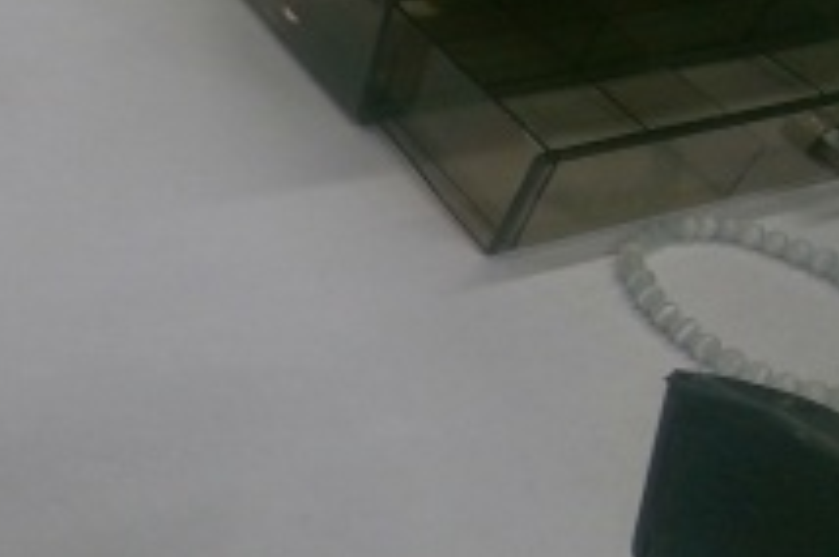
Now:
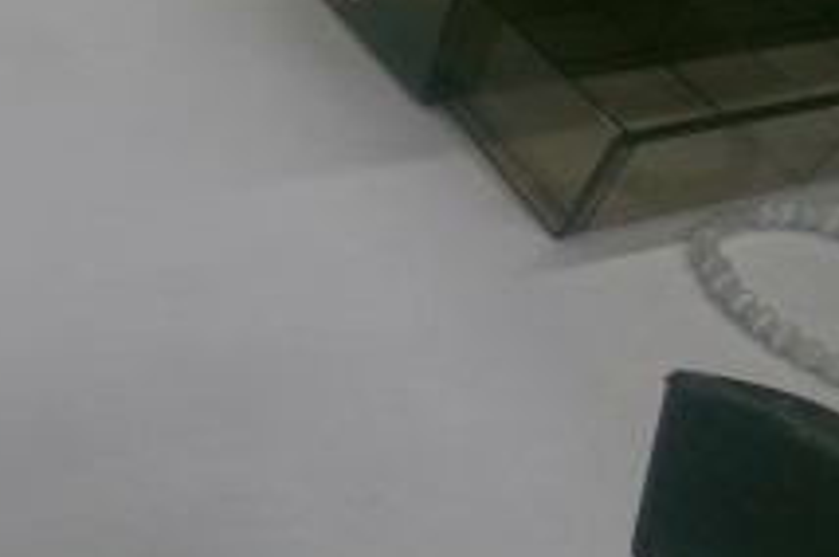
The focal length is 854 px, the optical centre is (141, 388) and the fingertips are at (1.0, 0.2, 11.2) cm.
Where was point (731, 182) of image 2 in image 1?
[655, 196]
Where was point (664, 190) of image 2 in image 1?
[591, 205]
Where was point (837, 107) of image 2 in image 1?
[755, 123]
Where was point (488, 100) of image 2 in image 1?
[421, 120]
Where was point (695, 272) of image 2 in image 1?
[622, 285]
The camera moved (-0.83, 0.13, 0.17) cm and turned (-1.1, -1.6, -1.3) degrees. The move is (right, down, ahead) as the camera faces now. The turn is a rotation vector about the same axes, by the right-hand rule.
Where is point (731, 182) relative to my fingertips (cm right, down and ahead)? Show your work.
Same point in image 1: (655, 196)
Lens distortion: small
Without the rotation = (655, 196) rotated by (1.1, 1.6, 1.3) degrees = (695, 187)
Shift in x = 695 - 731 = -36 px
Pixels from centre = 695 - 141 = 554 px
Depth = (focal length · move right - pixels from centre · move ahead) / shift = (854 · (-0.83) - 554 · 0.17) / (-36) = (-708.82 - 94.18) / (-36) = -803 / (-36) = 22.3 cm
Right of the camera ≈ 15.6 cm
Down from the camera ≈ -5.5 cm
From the fingertips = (right, down, depth) - fingertips = (15.6, -5.5, 22.3) - (1.0, 0.2, 11.2) = (14.6, -5.7, 11.1) cm
Between the fingers? no
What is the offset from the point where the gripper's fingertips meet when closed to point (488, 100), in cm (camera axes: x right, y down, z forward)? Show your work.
Same point in image 1: (421, 120)
Lens distortion: small
Without the rotation = (421, 120) rotated by (1.1, 1.6, 1.3) degrees = (456, 106)
Shift in x = 456 - 488 = -32 px
Pixels from centre = 456 - 141 = 315 px
Depth = (focal length · move right - pixels from centre · move ahead) / shift = (854 · (-0.83) - 315 · 0.17) / (-32) = (-708.82 - 53.55) / (-32) = -762.37 / (-32) = 23.8 cm
Right of the camera = (x - centre x) · depth / focal length = (488 - 141) · 23.8 / 854 = 9.7 cm
Down from the camera = (y - centre y) · depth / focal length = (100 - 388) · 23.8 / 854 = -8.0 cm
From the fingertips = (right, down, depth) - fingertips = (9.7, -8.0, 23.8) - (1.0, 0.2, 11.2) = (8.7, -8.2, 12.6) cm
Between the fingers? no
